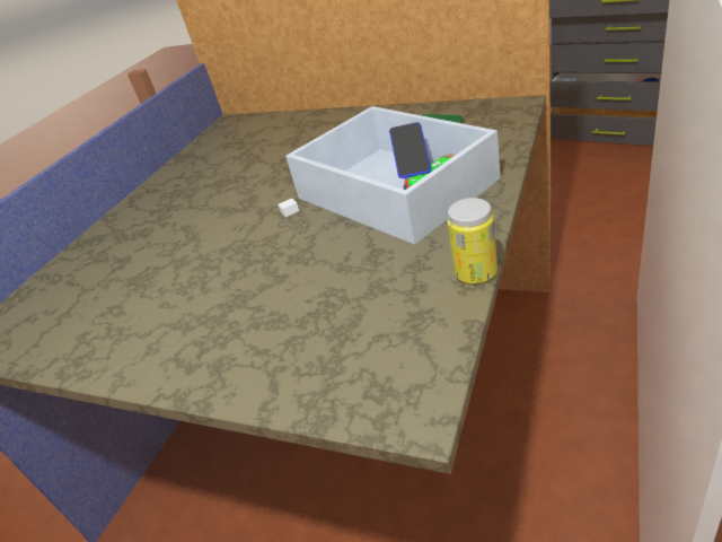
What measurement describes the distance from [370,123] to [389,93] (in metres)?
0.34

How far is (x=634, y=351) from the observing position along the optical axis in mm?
1791

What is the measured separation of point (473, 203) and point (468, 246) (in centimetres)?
7.6

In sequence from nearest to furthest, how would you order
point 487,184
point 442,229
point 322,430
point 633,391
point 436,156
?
point 322,430, point 442,229, point 487,184, point 436,156, point 633,391

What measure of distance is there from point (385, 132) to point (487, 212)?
0.63 m

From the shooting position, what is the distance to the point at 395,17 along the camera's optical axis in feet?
5.41

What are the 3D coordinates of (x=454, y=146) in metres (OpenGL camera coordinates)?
(0.222, 0.297, -1.358)

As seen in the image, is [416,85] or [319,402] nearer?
[319,402]

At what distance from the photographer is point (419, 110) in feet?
5.71

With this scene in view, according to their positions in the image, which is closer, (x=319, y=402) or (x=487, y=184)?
(x=319, y=402)

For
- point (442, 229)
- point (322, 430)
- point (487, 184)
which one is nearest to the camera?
point (322, 430)

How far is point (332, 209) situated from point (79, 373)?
0.64 meters

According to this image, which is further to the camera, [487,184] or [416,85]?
[416,85]

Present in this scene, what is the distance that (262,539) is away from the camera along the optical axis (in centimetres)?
155.0

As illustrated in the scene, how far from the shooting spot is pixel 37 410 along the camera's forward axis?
4.759 ft

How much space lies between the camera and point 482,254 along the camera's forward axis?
100.1 centimetres

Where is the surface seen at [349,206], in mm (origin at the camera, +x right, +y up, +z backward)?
(-27, 147, -1292)

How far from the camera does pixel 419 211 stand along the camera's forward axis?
3.807 feet

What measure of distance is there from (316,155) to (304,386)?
689 mm

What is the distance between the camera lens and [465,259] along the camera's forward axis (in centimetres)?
101.2

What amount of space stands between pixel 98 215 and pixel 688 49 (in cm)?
145.4

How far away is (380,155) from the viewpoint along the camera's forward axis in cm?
154.2

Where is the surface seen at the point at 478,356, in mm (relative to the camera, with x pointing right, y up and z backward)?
(192, -139, -926)
